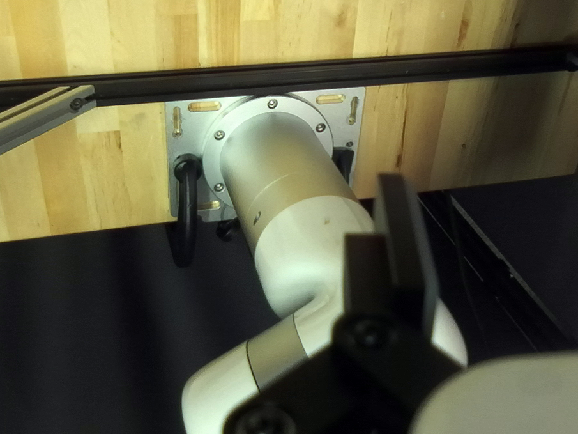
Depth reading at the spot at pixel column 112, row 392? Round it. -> 0.75 m
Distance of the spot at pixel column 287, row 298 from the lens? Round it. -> 0.43 m
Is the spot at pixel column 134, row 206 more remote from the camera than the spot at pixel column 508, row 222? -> no
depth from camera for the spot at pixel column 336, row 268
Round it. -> 0.42 m
